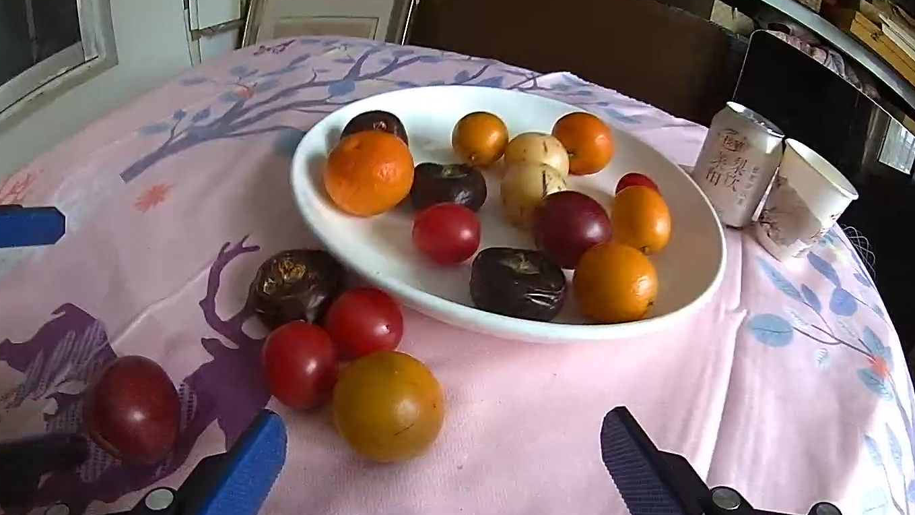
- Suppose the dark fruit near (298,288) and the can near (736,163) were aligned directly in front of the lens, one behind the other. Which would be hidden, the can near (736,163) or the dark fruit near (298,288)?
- The can
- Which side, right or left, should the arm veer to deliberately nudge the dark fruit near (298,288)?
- Left
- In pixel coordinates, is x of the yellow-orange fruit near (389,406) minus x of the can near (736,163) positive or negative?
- Negative
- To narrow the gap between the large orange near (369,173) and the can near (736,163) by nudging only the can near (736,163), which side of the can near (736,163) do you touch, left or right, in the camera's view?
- Right
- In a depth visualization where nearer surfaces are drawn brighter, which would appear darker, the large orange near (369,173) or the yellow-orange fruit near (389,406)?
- The large orange
